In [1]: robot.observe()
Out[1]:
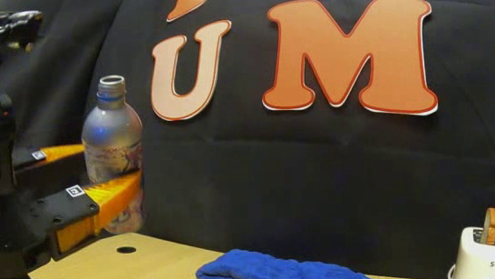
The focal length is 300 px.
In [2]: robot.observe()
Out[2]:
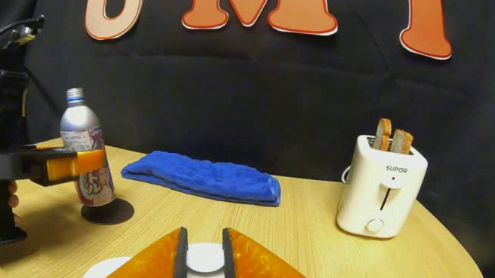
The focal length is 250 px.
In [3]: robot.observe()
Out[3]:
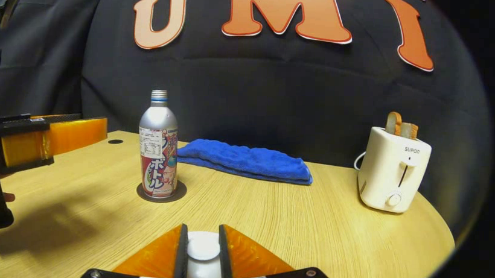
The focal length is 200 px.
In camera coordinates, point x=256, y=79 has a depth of 52.6 centimeters.
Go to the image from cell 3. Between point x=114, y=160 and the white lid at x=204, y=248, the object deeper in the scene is point x=114, y=160.
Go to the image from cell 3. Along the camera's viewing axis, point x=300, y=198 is 37.1 centimeters out.
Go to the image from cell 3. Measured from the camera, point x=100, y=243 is 15.7 centimeters away.
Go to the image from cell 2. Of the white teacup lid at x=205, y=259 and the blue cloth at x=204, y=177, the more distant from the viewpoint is the blue cloth.
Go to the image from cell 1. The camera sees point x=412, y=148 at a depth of 48.3 centimeters.
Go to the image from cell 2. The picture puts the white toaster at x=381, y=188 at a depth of 32.1 centimeters.
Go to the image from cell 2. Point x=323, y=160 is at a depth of 57.6 centimeters.
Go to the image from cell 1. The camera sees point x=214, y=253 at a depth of 70.7 centimeters.
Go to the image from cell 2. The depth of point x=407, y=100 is 45.1 centimeters.
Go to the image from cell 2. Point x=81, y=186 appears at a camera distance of 28.0 centimeters.
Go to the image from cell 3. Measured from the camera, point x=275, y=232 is 25.6 centimeters away.
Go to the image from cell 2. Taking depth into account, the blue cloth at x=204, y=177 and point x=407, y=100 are 50.4 centimeters apart.
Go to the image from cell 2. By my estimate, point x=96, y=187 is 29.0 centimeters from the camera.
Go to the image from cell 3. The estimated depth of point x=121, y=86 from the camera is 65.0 centimeters.
